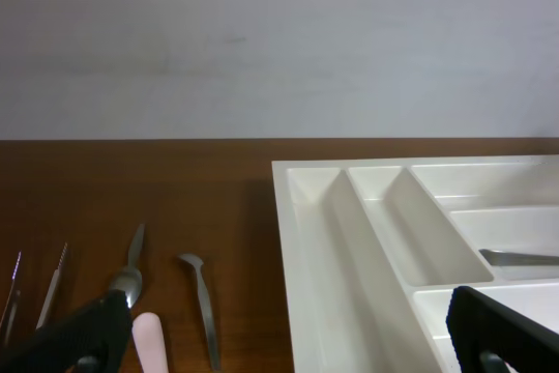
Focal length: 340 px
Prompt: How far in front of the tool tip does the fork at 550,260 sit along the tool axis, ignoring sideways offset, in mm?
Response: 212 millimeters.

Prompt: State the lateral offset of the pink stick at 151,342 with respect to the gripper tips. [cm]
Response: 11.1 centimeters left.

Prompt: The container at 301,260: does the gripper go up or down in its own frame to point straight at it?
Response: Down.

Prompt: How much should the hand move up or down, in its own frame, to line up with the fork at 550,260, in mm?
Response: 153 millimeters down.

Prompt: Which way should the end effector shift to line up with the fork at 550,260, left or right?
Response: Right.

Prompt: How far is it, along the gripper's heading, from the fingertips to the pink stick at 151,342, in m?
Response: 0.113 meters.

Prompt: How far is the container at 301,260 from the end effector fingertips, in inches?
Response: 7.6 inches.

